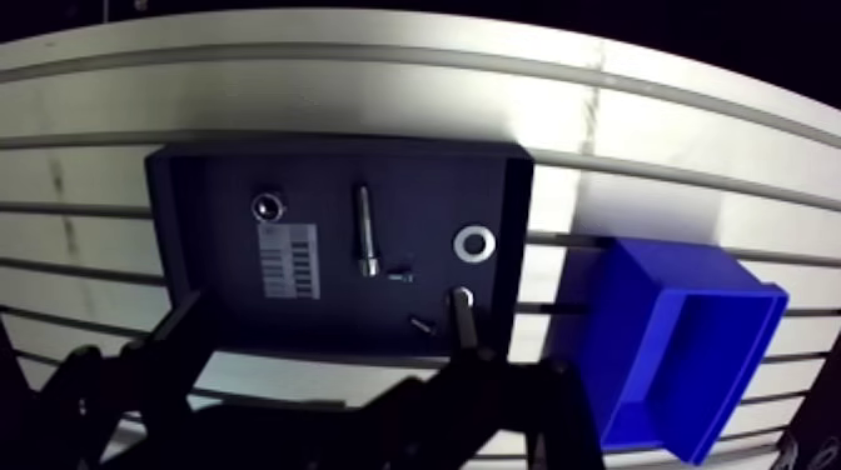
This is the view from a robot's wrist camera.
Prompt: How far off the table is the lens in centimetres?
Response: 26.0 cm

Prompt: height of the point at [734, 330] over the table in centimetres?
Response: 4.8 cm

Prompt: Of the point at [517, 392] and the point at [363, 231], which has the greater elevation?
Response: the point at [517, 392]

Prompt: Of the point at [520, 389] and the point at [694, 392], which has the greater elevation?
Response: the point at [520, 389]

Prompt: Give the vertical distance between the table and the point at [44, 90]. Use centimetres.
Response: 0.0 cm

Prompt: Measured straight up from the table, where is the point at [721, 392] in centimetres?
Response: 6.1 cm

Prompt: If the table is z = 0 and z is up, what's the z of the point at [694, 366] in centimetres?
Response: 2.9 cm

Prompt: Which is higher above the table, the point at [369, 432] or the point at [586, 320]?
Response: the point at [369, 432]

